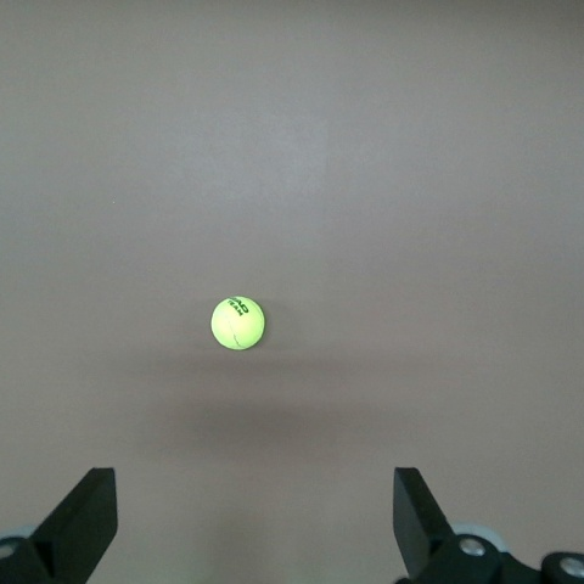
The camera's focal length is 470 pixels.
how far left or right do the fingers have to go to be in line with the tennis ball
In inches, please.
1.9 inches left

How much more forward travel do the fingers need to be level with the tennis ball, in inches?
approximately 15.8 inches

